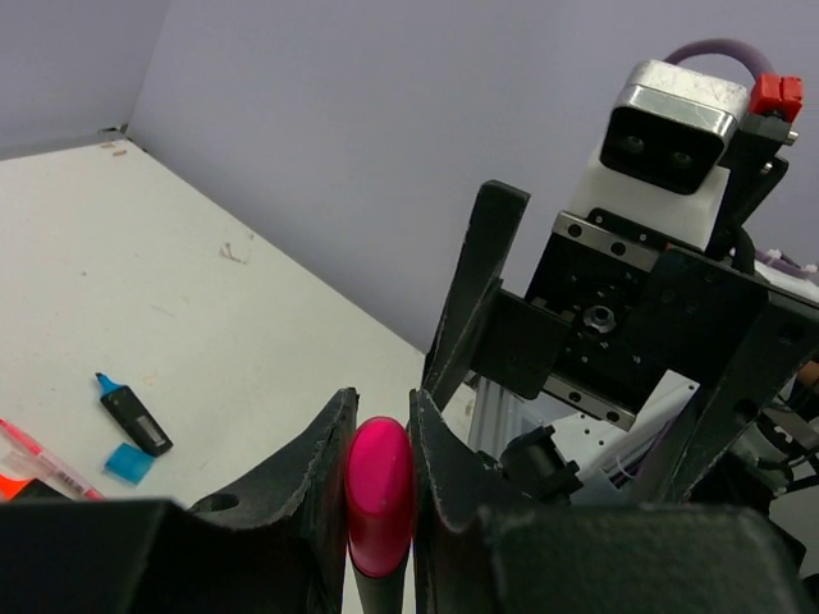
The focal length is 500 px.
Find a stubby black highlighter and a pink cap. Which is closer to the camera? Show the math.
Stubby black highlighter: at (118, 399), depth ≈ 45.1 cm
Pink cap: at (379, 480), depth ≈ 10.9 cm
Comparison: 10.9 < 45.1
Closer to the camera: pink cap
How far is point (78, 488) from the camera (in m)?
0.390
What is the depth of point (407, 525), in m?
0.111
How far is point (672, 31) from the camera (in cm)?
62.0
